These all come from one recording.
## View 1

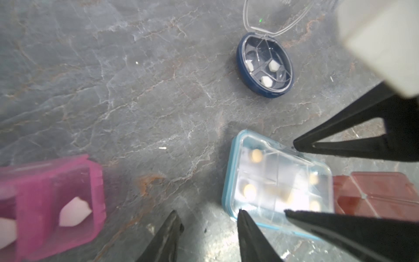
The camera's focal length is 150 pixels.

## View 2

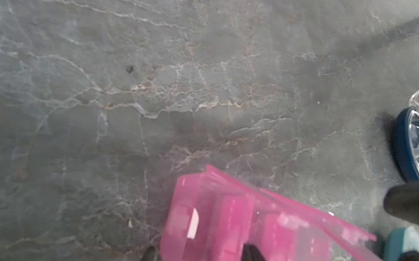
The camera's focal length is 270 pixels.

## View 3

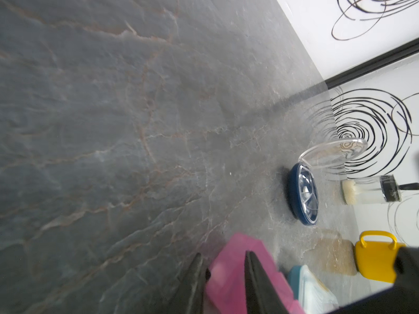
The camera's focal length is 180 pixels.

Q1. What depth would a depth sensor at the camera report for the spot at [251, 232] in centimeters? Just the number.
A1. 14.3

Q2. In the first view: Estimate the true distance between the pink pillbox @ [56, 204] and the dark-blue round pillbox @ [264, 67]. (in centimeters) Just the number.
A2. 20.8

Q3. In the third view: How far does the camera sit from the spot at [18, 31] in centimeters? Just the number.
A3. 7.2

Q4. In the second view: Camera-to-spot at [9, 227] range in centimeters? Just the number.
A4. 9.0

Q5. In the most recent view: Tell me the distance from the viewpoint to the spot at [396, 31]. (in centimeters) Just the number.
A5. 46.6

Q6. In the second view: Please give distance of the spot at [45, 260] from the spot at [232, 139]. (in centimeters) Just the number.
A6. 9.5

